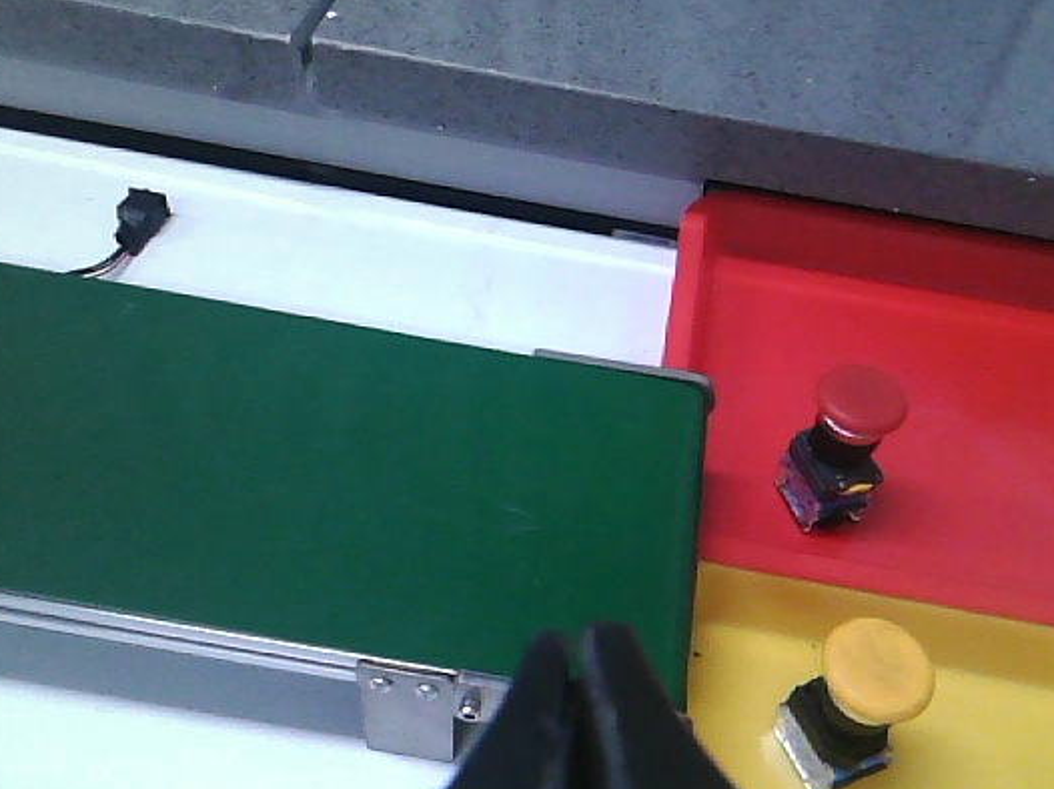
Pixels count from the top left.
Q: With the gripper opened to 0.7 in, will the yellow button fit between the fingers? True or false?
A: False
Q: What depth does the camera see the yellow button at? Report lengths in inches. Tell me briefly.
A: The distance between the lens and the yellow button is 13.2 in.
